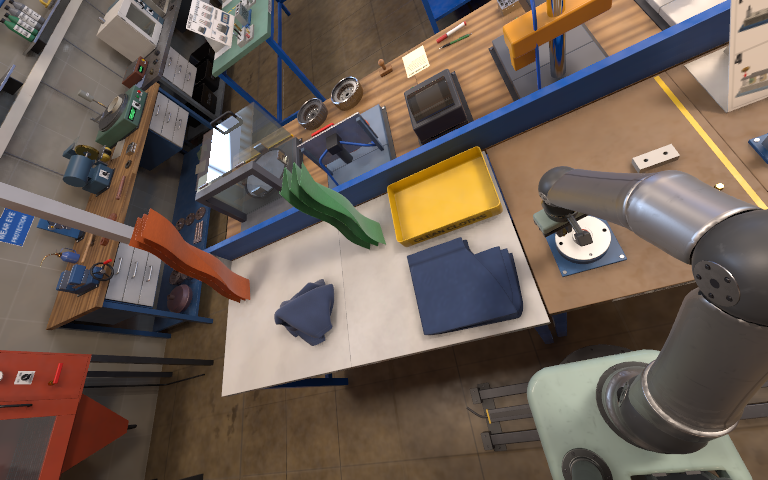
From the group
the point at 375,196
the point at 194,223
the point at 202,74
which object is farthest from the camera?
the point at 202,74

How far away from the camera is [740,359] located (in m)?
0.309

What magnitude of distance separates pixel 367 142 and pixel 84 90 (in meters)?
3.517

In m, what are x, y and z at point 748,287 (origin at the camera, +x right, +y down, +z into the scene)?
(0.291, 0.038, 0.257)

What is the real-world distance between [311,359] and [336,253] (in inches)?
15.73

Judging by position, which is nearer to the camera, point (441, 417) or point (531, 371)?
point (531, 371)

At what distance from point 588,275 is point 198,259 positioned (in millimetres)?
1288

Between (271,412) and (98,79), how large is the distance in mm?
3671

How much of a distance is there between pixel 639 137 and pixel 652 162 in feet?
0.332

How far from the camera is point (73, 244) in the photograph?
2.614 m

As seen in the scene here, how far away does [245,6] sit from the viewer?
2.588 meters

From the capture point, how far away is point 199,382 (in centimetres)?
259.6

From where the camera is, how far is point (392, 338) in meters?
1.037

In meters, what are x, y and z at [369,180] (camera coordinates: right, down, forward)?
(-0.053, -0.218, 1.180)

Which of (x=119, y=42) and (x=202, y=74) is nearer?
(x=119, y=42)

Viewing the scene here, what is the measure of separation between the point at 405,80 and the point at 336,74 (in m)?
2.074

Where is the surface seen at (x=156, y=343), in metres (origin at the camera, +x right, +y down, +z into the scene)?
(-2.056, 0.936, 2.911)

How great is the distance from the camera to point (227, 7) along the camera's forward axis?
112.33 inches

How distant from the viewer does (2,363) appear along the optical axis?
5.310 ft

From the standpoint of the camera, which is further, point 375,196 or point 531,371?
point 531,371

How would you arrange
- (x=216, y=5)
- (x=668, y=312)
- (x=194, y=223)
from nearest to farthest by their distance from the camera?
1. (x=668, y=312)
2. (x=194, y=223)
3. (x=216, y=5)

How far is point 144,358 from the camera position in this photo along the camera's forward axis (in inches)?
85.70

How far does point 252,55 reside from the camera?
13.976 ft
